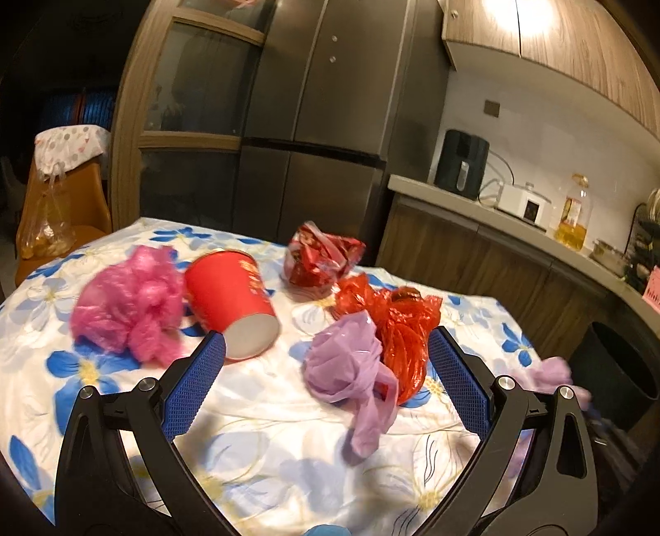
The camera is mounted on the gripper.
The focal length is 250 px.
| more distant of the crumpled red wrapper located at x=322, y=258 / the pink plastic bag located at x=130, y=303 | crumpled red wrapper |
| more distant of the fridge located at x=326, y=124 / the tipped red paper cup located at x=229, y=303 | fridge |
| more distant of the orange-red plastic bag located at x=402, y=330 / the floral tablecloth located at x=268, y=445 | orange-red plastic bag |
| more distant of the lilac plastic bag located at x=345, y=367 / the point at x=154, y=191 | point at x=154, y=191 |
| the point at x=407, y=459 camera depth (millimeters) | 124 |
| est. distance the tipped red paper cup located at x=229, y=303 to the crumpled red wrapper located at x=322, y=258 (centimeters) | 12.5 |
